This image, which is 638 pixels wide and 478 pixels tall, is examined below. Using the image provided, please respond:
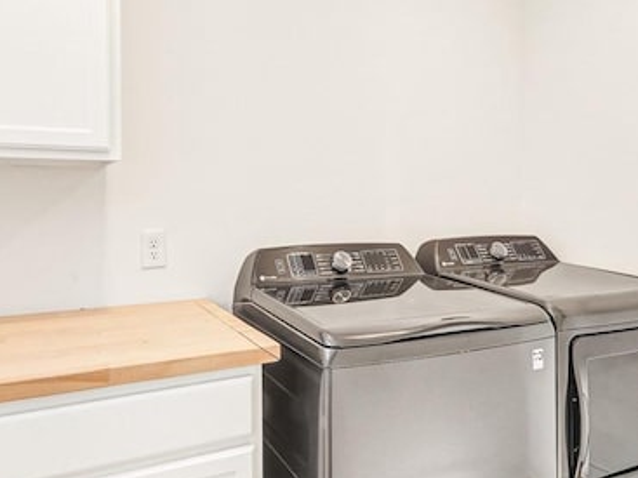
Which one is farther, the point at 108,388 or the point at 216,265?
the point at 216,265

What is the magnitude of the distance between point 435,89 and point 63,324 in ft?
5.74

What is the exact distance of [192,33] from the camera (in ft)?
5.68

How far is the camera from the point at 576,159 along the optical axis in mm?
2311

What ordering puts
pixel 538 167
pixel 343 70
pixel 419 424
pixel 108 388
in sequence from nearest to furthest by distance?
pixel 108 388 < pixel 419 424 < pixel 343 70 < pixel 538 167

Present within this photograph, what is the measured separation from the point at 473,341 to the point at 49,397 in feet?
3.40

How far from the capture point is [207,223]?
5.95 ft

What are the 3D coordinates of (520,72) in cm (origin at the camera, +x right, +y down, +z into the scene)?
(96, -81, 252)

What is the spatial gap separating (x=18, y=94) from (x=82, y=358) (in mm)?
681

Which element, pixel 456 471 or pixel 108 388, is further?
pixel 456 471

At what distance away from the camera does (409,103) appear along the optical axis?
87.5 inches

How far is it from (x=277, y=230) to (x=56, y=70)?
3.11 ft

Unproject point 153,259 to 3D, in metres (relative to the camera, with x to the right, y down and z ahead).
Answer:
(-0.56, 0.07, 1.72)

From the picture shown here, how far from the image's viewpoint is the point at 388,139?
2.18 m

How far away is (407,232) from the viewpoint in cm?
226

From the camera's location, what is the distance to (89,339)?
4.22 feet

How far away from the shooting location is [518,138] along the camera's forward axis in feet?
8.36

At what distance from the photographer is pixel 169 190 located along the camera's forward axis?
1.74 metres

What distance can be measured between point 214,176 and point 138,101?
14.3 inches

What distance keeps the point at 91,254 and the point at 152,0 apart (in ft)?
2.86

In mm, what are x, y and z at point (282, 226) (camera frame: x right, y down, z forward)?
(-144, -50, 1961)

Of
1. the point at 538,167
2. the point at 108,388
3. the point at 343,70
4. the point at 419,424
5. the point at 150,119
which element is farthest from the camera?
the point at 538,167

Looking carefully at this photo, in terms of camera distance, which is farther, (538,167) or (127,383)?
(538,167)
